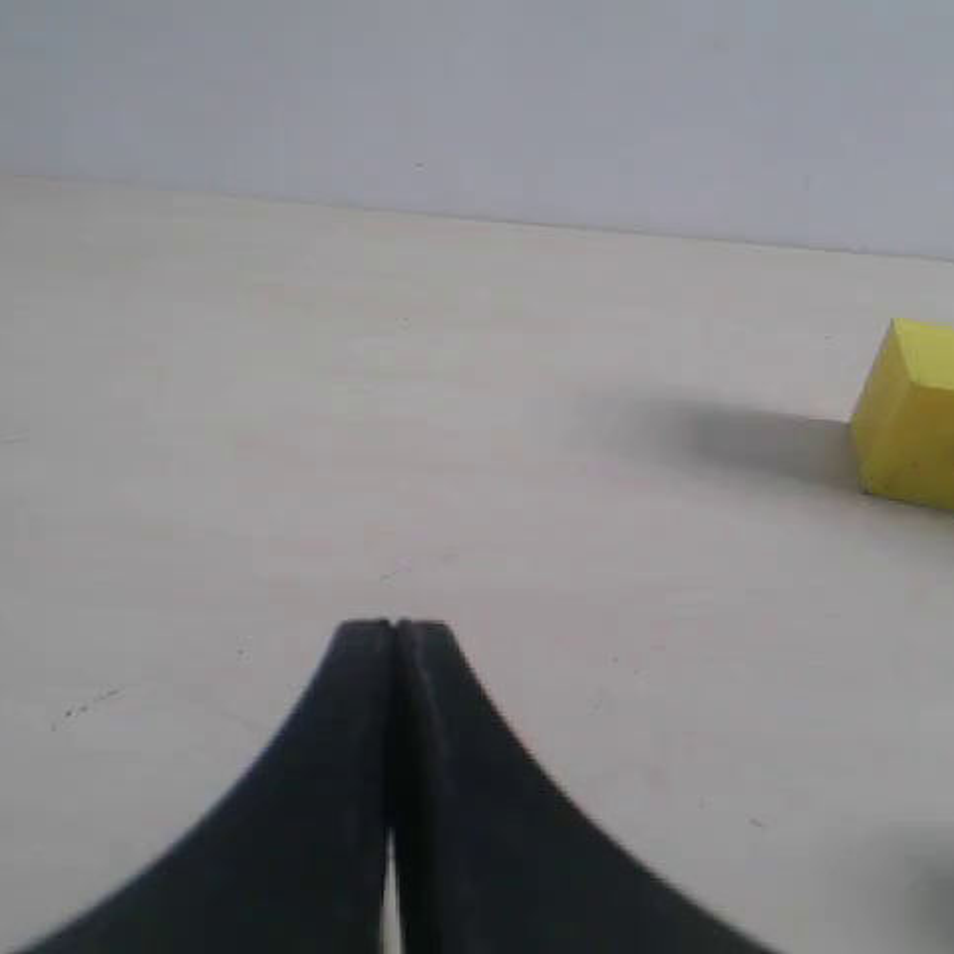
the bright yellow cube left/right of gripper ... Right
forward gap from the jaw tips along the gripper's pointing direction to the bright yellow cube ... 29cm
